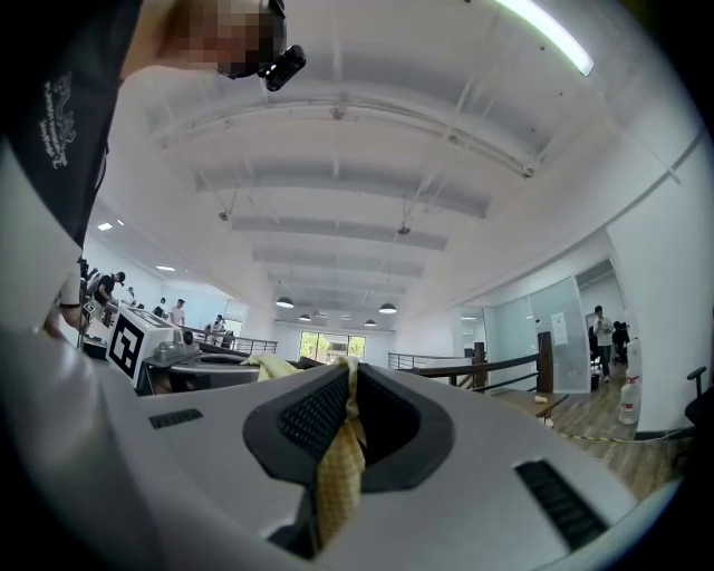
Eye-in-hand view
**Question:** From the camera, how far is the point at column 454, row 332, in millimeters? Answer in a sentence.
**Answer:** The camera is separated from the point at column 454, row 332 by 4068 mm.

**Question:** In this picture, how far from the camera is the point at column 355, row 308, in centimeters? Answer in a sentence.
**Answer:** The depth of the point at column 355, row 308 is 694.1 cm.

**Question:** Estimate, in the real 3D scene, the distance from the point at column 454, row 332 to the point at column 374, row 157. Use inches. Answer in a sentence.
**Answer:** Going straight from the point at column 454, row 332 to the point at column 374, row 157 covers 175.2 in.

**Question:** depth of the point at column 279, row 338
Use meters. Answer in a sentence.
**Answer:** The z-distance from the camera to the point at column 279, row 338 is 6.331 m.

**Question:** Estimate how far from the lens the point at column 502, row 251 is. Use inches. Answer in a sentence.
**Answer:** Along the camera's viewing axis, the point at column 502, row 251 is 95.5 in out.

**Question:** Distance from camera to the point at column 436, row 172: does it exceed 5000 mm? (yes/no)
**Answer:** No

